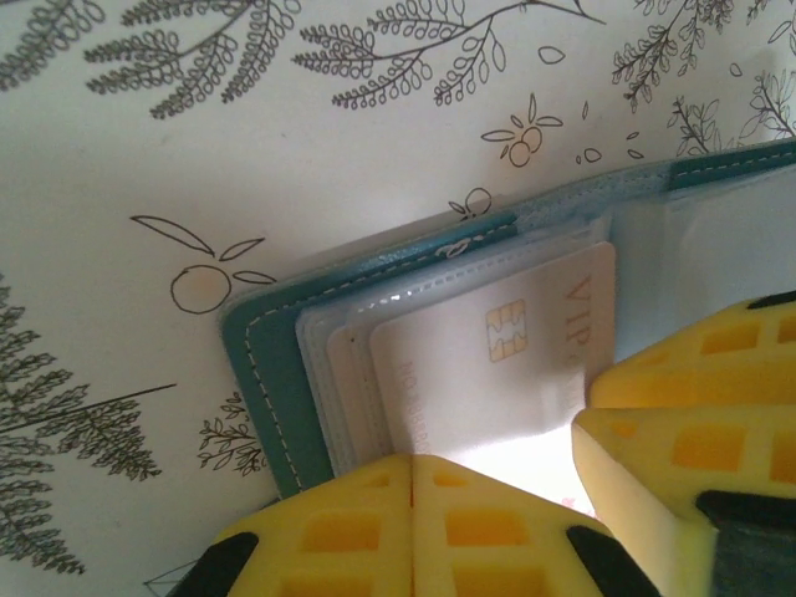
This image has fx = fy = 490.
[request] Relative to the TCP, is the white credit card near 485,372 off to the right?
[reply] yes
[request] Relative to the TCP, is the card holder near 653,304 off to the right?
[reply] yes
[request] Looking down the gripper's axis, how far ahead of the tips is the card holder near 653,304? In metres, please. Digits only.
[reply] 0.030
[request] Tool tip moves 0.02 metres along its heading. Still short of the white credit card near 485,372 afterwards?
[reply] no
